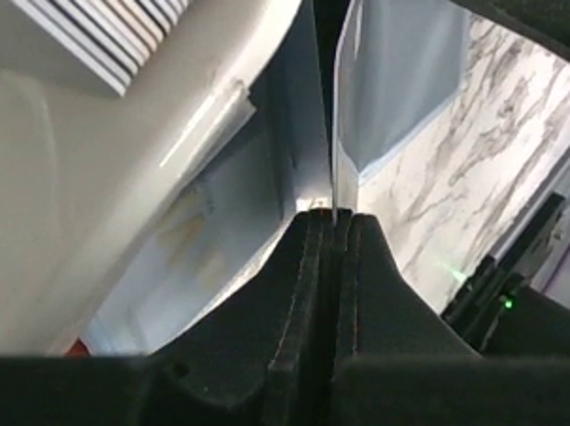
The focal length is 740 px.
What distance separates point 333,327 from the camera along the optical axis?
93mm

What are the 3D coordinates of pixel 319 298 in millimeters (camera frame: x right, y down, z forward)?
(5, 11, 99)

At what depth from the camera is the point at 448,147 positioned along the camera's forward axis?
0.966ft

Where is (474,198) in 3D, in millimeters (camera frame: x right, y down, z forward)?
(93, -7, 357)

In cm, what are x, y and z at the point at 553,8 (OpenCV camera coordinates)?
(6.7, -5.1, 17.6)

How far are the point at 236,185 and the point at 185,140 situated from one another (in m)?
0.116

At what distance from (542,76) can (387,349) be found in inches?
12.16

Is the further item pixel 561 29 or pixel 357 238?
pixel 561 29

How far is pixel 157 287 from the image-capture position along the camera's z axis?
0.175 metres

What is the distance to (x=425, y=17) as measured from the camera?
7.19 inches

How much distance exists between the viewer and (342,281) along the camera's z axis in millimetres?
105

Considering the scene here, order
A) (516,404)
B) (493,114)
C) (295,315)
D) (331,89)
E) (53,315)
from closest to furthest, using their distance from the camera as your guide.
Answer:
1. (516,404)
2. (53,315)
3. (295,315)
4. (331,89)
5. (493,114)

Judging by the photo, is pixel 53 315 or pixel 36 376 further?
pixel 53 315

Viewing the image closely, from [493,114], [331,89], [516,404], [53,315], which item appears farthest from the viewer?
[493,114]

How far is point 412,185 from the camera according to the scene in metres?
0.281

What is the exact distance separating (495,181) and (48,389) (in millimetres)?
357

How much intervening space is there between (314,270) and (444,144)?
19.1cm

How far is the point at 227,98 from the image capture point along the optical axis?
65 millimetres

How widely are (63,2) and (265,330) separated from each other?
48 millimetres

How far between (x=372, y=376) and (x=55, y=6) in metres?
0.034

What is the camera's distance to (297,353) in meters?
0.081

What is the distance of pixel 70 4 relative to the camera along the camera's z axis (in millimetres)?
52

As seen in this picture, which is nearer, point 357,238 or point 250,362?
point 250,362
